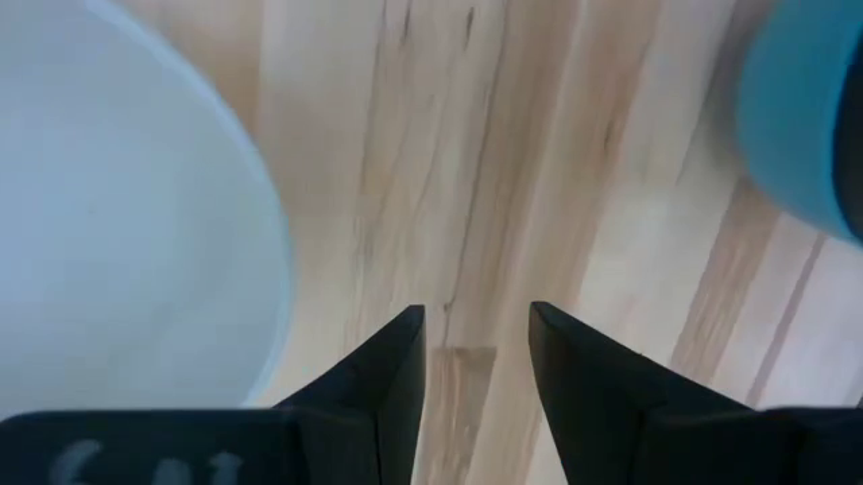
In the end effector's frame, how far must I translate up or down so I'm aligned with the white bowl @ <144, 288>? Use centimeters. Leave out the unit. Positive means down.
+2.3
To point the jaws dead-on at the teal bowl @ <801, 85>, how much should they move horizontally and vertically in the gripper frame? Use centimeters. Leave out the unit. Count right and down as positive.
(+13.2, -5.7)
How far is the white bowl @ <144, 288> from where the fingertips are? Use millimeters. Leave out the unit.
151
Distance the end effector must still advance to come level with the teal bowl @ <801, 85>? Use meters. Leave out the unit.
0.084
